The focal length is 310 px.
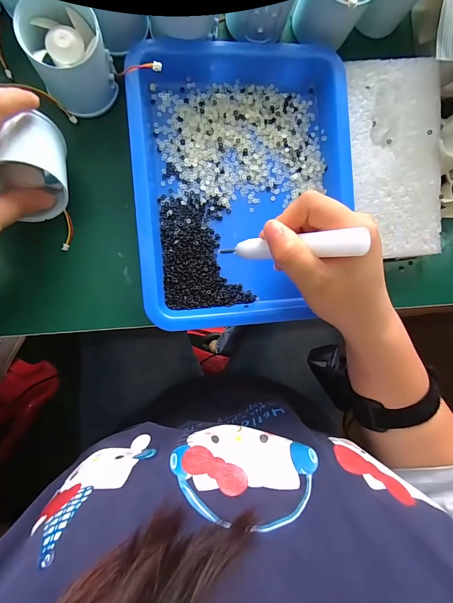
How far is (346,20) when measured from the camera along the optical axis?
251mm

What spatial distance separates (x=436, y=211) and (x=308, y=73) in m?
0.161

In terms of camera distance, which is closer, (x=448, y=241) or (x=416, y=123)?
(x=416, y=123)

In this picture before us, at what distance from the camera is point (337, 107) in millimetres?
250

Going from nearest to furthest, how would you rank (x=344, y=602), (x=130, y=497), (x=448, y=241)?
1. (x=344, y=602)
2. (x=130, y=497)
3. (x=448, y=241)

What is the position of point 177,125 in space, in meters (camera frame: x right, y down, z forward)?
(-0.040, -0.146, 0.254)

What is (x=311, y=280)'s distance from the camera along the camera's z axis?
0.189 metres

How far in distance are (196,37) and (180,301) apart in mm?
209

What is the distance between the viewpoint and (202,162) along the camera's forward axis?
0.843 ft

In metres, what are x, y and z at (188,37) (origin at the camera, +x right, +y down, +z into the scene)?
(-0.030, -0.208, 0.241)

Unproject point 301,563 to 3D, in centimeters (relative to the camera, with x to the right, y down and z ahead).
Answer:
(3.7, 13.0, 15.2)

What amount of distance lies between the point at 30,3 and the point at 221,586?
13.85 inches

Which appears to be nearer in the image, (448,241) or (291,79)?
(291,79)

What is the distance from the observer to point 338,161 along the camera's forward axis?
0.254 meters

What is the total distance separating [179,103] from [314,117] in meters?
0.117

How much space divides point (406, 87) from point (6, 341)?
3.031 feet

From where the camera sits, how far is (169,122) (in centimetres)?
25.4

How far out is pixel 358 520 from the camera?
16.6 centimetres

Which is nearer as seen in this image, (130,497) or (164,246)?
(130,497)

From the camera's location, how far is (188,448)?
207 mm

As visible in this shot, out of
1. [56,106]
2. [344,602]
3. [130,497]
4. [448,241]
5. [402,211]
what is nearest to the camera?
[344,602]

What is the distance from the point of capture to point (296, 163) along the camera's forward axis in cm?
26.8

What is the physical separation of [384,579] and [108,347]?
1.214ft
